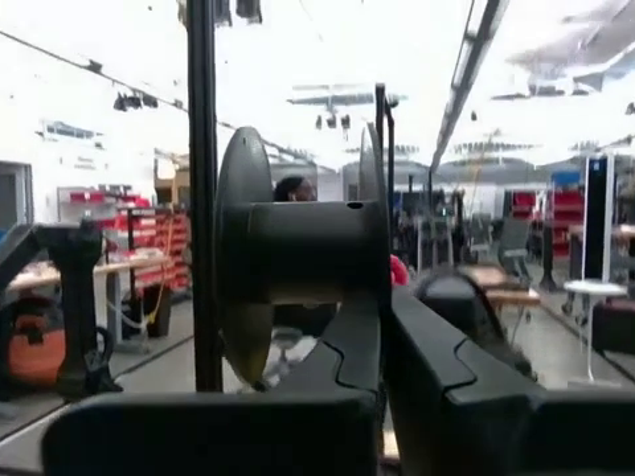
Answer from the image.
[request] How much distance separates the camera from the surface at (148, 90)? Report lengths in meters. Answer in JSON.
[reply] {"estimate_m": 4.594}
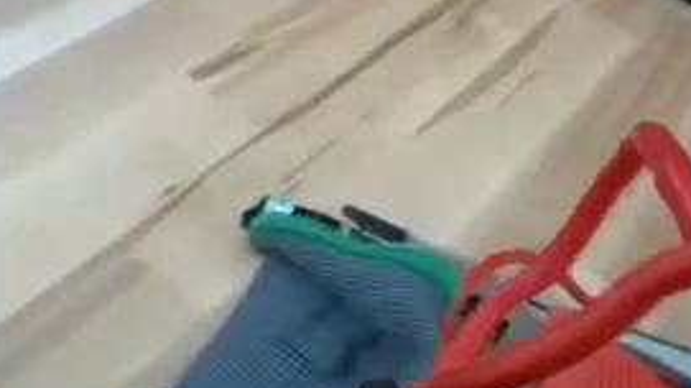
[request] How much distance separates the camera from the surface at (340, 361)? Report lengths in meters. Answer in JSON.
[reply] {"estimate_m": 0.189}
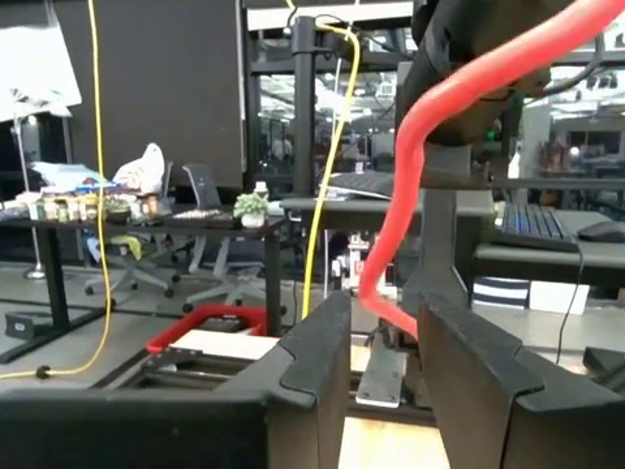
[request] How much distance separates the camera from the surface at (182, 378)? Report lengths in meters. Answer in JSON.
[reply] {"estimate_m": 0.565}
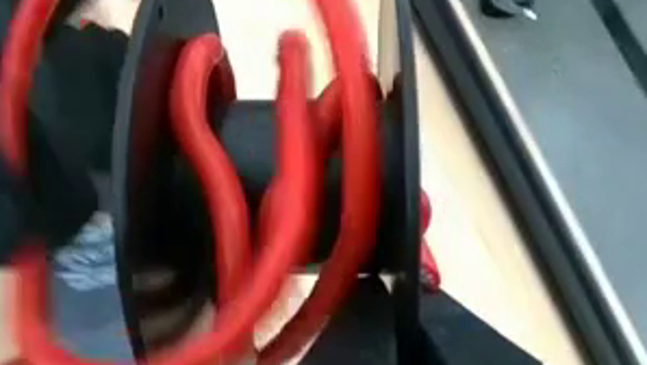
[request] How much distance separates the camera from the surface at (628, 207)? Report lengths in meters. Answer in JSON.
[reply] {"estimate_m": 1.492}
